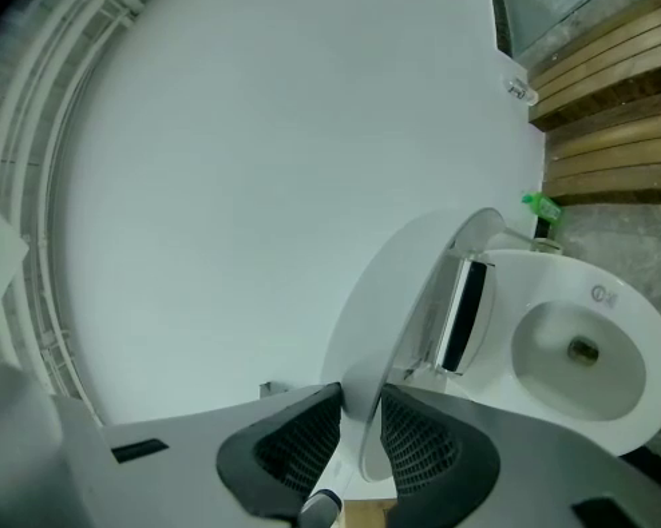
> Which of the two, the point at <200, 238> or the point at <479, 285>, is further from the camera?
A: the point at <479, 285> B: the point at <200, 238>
B: the point at <200, 238>
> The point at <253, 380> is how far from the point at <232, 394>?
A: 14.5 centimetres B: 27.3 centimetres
A: 14.5 centimetres
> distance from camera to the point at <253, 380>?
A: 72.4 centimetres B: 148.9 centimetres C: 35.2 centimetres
A: 72.4 centimetres
